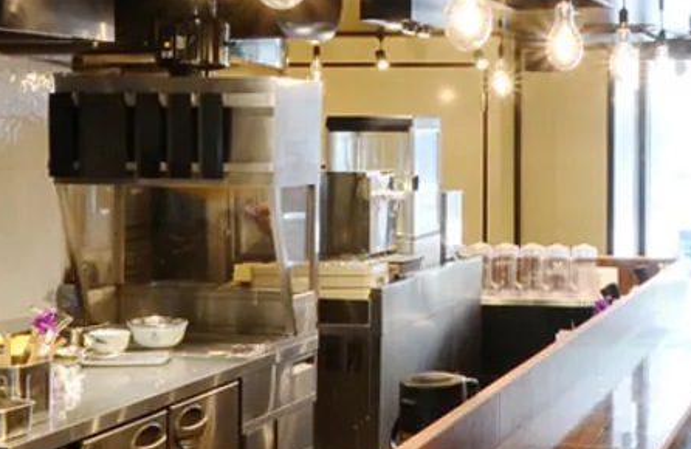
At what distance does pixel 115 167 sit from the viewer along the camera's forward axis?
6.70 metres

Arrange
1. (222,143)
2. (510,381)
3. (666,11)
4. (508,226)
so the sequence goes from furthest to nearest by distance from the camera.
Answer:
(508,226) → (666,11) → (222,143) → (510,381)

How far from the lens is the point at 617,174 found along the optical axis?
39.7ft

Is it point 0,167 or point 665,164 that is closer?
point 0,167

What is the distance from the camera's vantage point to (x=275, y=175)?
671 cm

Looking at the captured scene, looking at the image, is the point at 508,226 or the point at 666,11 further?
the point at 508,226

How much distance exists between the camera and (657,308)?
8.10m

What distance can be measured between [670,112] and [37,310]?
6640mm

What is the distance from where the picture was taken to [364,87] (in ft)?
37.8

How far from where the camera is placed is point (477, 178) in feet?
37.8

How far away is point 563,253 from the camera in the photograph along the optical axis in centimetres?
990

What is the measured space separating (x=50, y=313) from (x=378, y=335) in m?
2.60

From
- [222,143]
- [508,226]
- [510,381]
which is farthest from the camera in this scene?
[508,226]

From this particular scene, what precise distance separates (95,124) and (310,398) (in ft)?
5.16

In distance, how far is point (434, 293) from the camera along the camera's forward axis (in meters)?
8.76

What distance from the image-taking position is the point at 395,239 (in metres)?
9.07

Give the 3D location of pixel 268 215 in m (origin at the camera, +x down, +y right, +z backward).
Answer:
(-0.04, -0.35, -7.05)

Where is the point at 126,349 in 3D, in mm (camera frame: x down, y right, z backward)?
(527, -924, -6564)

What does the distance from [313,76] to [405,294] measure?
5.78ft

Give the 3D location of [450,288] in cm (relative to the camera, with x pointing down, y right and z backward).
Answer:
(38, 62, -910)

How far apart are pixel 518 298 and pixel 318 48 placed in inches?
81.8

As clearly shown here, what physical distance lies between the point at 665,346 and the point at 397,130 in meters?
2.65

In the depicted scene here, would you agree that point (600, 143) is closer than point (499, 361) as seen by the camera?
No
